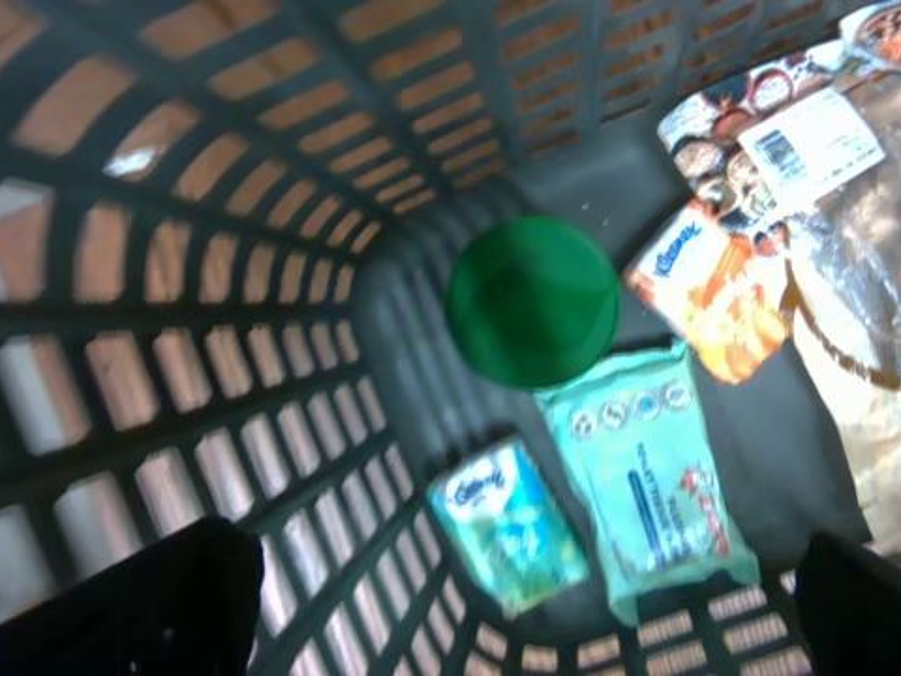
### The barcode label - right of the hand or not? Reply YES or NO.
YES

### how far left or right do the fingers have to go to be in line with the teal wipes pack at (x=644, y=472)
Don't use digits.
six centimetres to the right

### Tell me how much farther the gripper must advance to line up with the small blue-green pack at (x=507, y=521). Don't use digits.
fifteen centimetres

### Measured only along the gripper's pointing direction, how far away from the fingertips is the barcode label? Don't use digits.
twenty centimetres

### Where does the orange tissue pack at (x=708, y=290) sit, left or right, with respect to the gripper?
right

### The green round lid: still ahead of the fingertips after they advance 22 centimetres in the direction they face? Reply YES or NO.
NO

